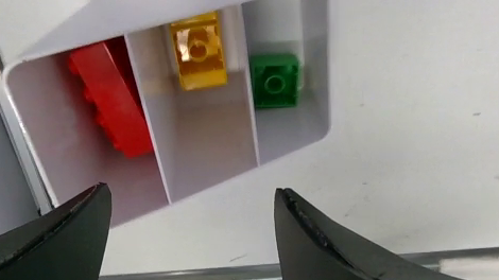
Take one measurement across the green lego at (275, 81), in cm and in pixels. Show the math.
Actual size ≈ 3.7 cm
Edge pixels: (274, 55), (276, 107)
Size in the image = √((276 - 274)² + (107 - 55)²) = 52 px
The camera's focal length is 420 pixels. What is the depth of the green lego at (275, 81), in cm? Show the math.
Depth = focal length × actual size / size in the image = 420 × 3.7 / 52 = 29.9 cm
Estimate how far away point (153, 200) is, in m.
0.224
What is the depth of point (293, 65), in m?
0.282
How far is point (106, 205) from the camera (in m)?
0.148
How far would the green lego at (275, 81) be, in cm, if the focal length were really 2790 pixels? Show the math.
Depth = focal length × actual size / size in the image = 2790 × 3.7 / 52 = 198.5 cm
